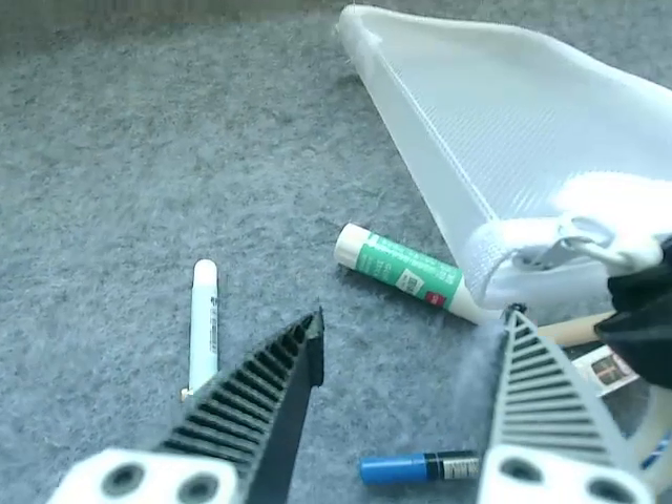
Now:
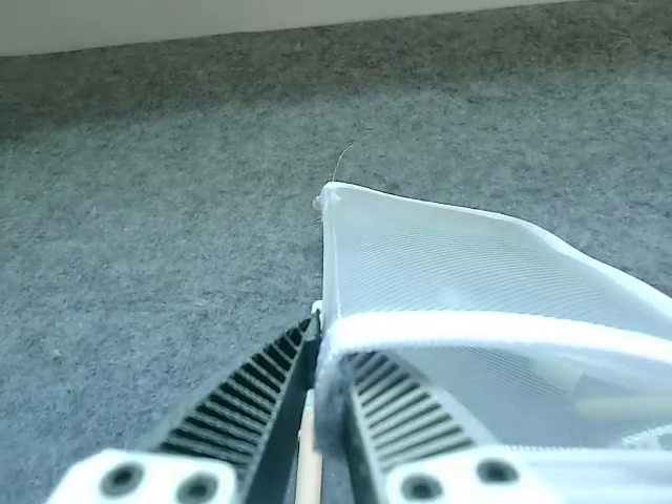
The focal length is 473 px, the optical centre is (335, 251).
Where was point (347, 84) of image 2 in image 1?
[224, 16]
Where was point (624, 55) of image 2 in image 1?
out of view
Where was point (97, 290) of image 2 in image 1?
out of view
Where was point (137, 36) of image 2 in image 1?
out of view
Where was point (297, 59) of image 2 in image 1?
out of view
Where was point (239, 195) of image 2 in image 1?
[100, 151]
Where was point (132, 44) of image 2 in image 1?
out of view
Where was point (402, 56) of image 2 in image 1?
out of view
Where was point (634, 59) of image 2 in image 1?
out of view
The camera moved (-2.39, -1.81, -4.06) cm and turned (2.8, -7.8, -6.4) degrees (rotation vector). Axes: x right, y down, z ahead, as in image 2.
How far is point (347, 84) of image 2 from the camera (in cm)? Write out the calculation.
In image 1: (224, 16)
Lens distortion: small
With the camera's turn undone = (224, 16) rotated by (-2.8, 7.8, 6.4) degrees = (316, 41)
Disparity in y = 41 - 84 = -43 px
Pixels from centre = 41 - 251 = -210 px
Depth = (focal length × move down - pixels from centre × move ahead) / disparity = (473 × (-1.81) - (-210) × (-4.06)) / (-43) = (-856.13 - 852.6) / (-43) = -1708.73 / (-43) = 39.7 cm
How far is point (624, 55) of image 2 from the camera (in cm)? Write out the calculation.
In image 1: out of view, so can't triangulate
Depth ≈ 38.9 cm
